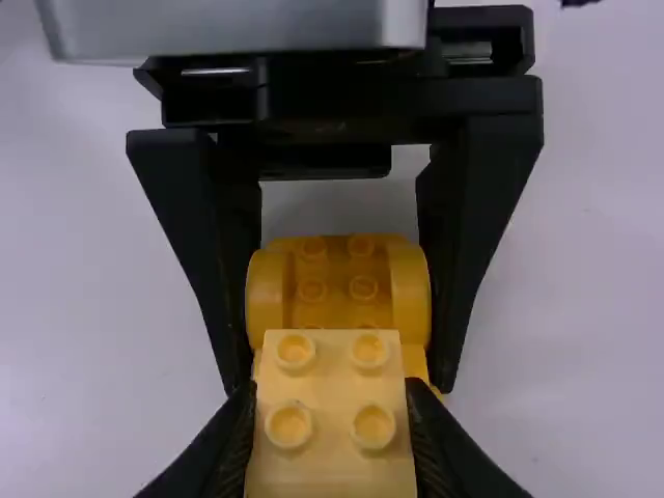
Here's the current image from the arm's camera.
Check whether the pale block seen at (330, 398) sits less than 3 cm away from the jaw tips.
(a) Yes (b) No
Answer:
(a)
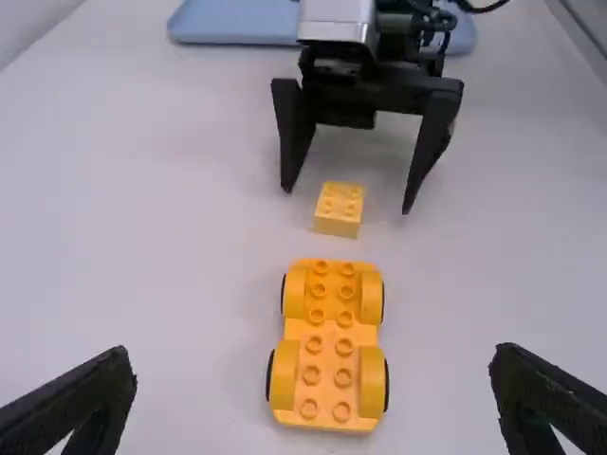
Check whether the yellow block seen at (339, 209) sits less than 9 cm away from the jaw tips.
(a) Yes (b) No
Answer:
(b)
